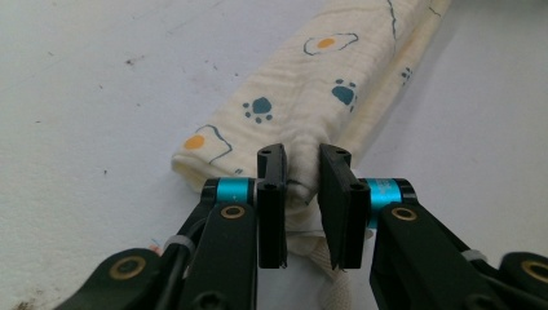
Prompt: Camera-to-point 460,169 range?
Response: 0.148 m

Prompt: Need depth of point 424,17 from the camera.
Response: 0.208 m

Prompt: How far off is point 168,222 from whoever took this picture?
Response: 0.127 m

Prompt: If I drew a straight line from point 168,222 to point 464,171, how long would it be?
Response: 0.152 m

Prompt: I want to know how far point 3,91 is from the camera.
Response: 0.173 m

